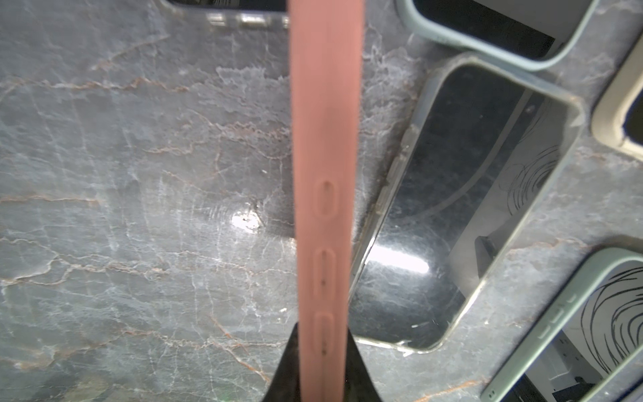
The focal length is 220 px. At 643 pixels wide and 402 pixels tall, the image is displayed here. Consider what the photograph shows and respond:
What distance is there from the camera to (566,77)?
0.339 ft

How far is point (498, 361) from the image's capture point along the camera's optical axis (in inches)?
6.68

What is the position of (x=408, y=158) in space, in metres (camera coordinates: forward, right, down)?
(0.103, 0.041, -0.019)

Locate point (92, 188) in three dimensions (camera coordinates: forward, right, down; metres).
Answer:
(0.110, -0.112, -0.007)

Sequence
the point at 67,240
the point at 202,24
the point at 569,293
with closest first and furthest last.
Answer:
the point at 202,24 → the point at 67,240 → the point at 569,293

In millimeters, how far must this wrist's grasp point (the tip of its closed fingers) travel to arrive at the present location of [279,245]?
47

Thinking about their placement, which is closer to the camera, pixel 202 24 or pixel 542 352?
pixel 202 24

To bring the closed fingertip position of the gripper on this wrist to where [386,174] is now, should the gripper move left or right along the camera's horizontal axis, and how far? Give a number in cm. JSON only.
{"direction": "right", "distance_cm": 3.4}

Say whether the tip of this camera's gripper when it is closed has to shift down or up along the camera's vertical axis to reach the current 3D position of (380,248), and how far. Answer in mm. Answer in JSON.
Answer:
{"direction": "up", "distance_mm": 28}

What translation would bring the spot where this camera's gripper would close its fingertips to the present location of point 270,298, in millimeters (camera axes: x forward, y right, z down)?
(43, -30, 5)

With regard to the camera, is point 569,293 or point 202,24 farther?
point 569,293

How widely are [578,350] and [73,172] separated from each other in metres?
0.319

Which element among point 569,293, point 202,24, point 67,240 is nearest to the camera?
point 202,24

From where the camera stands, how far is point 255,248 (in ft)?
0.414

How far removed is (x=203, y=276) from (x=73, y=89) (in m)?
0.100

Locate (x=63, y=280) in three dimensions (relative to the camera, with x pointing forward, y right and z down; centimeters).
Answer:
(12.8, -14.7, 4.2)

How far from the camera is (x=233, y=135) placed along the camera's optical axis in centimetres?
10.5

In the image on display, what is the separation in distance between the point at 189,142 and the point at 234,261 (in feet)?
0.207

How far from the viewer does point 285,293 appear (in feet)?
0.452

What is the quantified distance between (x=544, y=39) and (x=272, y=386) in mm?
152

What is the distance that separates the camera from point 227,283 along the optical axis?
13.4 centimetres

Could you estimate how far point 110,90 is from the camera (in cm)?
9.6

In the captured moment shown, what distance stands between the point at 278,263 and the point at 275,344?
62 millimetres

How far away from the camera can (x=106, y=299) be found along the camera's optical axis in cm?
13.4

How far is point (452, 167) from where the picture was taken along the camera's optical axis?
0.106 m

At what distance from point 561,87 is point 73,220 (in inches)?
9.74
